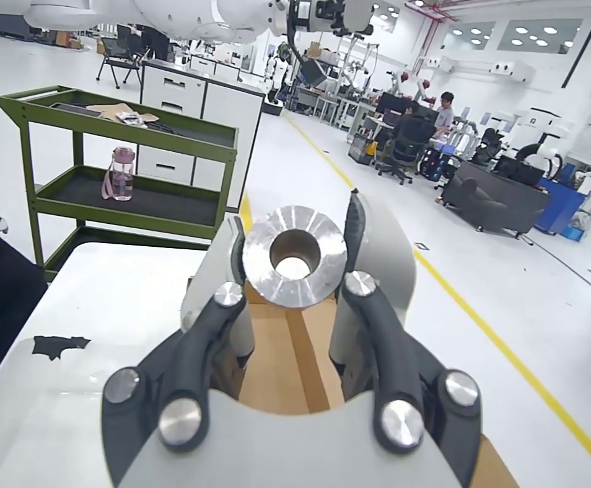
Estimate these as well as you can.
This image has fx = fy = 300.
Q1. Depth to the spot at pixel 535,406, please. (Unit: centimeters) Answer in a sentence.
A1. The range from the camera to the spot at pixel 535,406 is 134.4 cm.

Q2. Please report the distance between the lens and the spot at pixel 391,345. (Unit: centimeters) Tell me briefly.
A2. The spot at pixel 391,345 sits 7.5 cm from the camera.

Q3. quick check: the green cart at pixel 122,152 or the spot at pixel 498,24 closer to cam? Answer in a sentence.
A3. Checking the green cart at pixel 122,152 against the spot at pixel 498,24, the one with less depth is the green cart at pixel 122,152.

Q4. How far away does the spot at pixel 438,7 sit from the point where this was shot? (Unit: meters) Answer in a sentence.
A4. In camera coordinates, the spot at pixel 438,7 has a depth of 5.555 m.

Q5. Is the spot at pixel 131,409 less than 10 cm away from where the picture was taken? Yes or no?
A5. yes

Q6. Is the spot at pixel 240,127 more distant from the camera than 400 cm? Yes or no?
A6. no

